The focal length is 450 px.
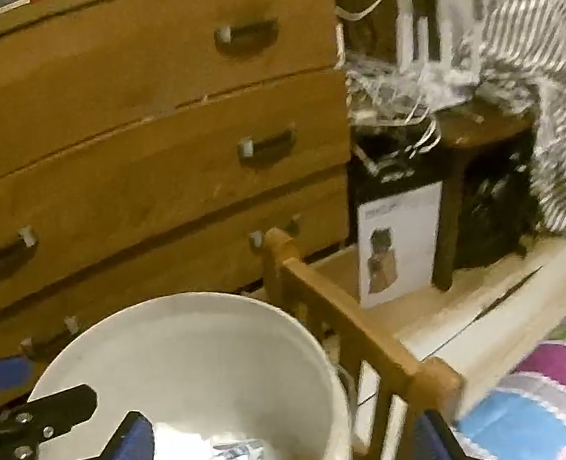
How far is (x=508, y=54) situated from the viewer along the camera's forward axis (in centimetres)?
100.9

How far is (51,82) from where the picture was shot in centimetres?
51.6

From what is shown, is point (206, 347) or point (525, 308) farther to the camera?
point (525, 308)

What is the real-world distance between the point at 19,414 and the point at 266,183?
63.5cm

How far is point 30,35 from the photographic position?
1.558 feet

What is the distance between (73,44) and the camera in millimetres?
512

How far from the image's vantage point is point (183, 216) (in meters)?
0.702

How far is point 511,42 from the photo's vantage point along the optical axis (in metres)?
1.003

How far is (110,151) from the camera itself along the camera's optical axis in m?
0.597

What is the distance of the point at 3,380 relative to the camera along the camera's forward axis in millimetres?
204

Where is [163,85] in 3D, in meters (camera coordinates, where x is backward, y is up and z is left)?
(-0.607, 0.209, 0.166)

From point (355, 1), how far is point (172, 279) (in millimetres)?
818

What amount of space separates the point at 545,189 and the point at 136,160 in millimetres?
1006

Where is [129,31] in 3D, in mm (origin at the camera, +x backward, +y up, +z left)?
(-547, 275, 203)

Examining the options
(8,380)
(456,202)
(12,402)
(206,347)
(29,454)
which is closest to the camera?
(29,454)

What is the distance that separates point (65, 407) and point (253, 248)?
65.1cm

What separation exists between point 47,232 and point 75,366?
31.5 cm

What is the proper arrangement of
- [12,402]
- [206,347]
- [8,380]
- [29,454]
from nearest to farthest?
1. [29,454]
2. [8,380]
3. [206,347]
4. [12,402]

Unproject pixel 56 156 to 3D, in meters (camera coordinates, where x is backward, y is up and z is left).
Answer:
(-0.556, 0.109, 0.304)

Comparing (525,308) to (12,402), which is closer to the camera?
(12,402)

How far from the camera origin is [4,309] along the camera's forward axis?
59.2 cm

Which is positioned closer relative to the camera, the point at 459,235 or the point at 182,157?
the point at 182,157

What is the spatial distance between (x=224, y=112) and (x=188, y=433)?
1.492 ft
